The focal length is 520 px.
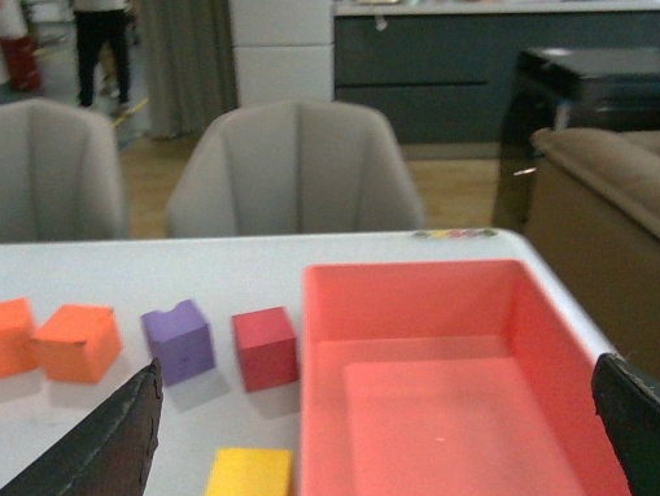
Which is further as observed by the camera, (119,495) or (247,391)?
(247,391)

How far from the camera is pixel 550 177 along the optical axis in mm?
1654

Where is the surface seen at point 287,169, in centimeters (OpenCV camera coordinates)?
(-8.6, -15.7, 103.6)

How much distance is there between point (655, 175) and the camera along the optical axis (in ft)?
4.085

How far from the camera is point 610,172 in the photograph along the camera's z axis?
4.456 feet

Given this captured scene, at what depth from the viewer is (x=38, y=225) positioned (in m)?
0.998

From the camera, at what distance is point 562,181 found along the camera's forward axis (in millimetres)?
1587

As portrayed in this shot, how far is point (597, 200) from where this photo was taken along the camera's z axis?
139.5 cm

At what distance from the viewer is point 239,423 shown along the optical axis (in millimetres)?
501

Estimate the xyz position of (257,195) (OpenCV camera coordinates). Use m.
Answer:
(-0.145, -0.104, 1.028)

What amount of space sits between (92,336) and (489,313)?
43.5cm

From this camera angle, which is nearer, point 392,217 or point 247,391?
point 247,391

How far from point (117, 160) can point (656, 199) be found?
1172 millimetres

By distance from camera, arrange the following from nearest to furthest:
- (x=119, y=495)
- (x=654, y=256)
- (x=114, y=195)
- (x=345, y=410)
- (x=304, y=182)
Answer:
1. (x=119, y=495)
2. (x=345, y=410)
3. (x=114, y=195)
4. (x=304, y=182)
5. (x=654, y=256)

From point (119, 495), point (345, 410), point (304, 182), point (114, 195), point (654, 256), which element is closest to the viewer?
point (119, 495)

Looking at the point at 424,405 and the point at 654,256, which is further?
the point at 654,256

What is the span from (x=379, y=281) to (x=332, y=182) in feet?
1.587

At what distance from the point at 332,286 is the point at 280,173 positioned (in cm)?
51.3

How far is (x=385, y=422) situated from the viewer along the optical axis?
50.0cm

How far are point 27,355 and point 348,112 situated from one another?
69.9cm

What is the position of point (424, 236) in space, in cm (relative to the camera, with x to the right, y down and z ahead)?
(15.2, -1.8, 84.0)

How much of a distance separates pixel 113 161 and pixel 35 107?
203 millimetres

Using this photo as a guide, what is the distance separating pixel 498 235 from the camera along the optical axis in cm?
84.1
